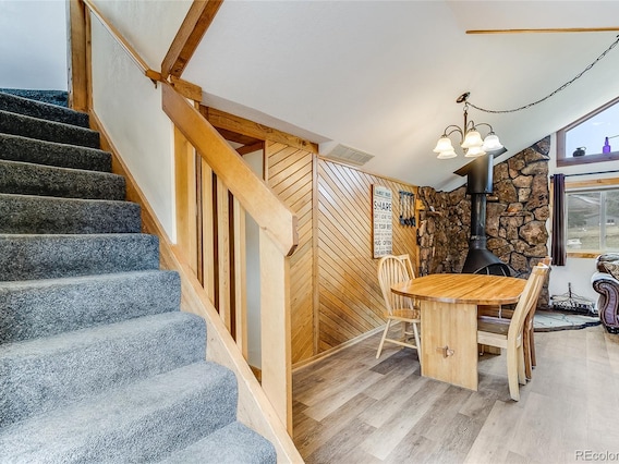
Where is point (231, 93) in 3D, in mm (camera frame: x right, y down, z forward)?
(-520, -921, 2028)

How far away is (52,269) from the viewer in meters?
1.39

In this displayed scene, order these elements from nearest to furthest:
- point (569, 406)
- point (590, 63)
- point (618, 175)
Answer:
point (569, 406), point (590, 63), point (618, 175)

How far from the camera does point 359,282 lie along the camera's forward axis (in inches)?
144

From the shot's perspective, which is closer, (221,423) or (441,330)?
(221,423)

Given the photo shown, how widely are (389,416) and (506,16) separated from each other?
9.15 feet

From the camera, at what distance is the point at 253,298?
2922 mm

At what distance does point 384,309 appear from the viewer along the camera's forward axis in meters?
4.13

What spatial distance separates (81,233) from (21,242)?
364 mm

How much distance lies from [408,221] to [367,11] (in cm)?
338

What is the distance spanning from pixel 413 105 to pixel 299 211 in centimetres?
148

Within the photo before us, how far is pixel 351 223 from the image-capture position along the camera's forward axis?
11.7 ft

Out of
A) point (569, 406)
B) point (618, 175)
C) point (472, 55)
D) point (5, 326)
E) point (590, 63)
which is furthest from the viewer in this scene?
point (618, 175)

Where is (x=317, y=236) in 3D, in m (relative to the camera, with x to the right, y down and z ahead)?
(0.07, 0.05, 3.06)

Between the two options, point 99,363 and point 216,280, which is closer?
point 99,363

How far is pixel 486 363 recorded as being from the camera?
2.95 m

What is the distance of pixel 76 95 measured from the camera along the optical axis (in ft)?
8.77

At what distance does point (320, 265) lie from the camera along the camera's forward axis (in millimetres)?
3092

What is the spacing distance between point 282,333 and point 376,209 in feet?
9.94

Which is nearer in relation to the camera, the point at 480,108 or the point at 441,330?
the point at 441,330

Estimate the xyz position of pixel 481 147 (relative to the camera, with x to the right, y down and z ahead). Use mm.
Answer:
(1486, -734, 2754)

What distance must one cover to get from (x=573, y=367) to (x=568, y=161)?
3.66 m

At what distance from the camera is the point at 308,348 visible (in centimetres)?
290
